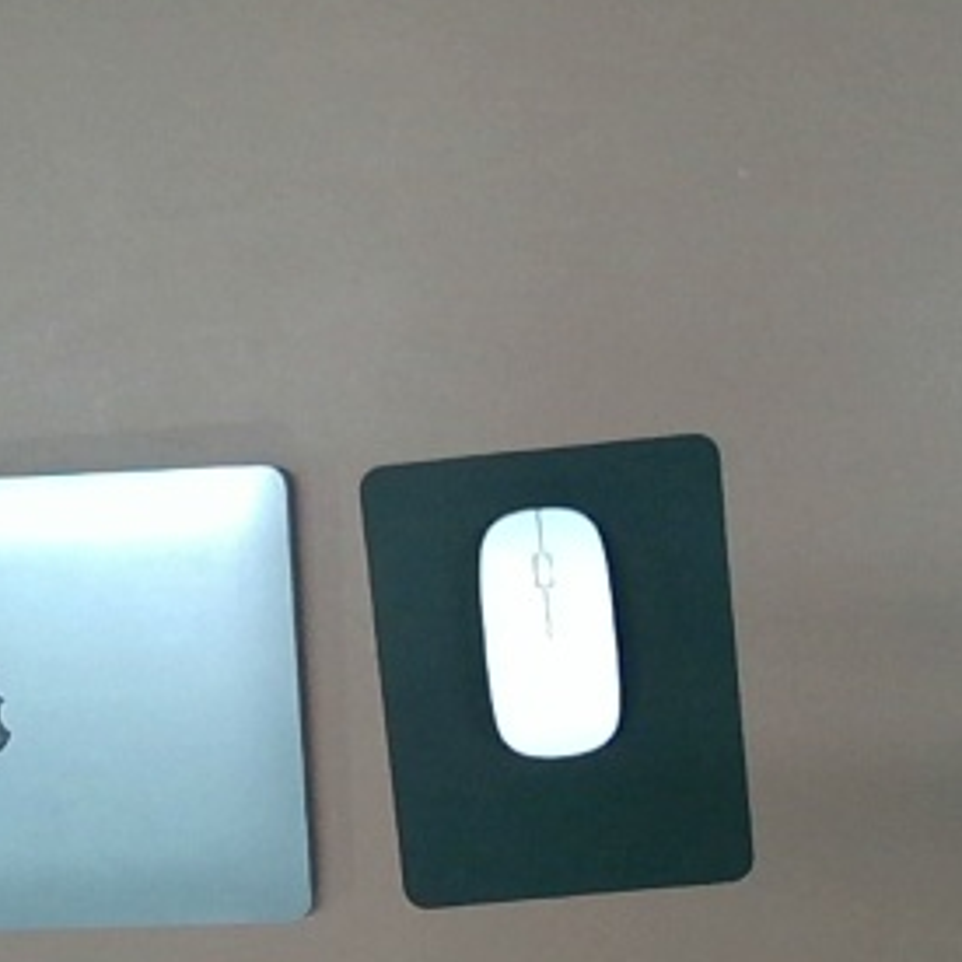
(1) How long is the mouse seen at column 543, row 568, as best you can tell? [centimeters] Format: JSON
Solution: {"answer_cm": 11.4}
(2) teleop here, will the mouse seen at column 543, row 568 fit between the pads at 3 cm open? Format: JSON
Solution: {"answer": false}
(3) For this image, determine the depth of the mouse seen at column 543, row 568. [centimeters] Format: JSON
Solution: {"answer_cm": 60.9}
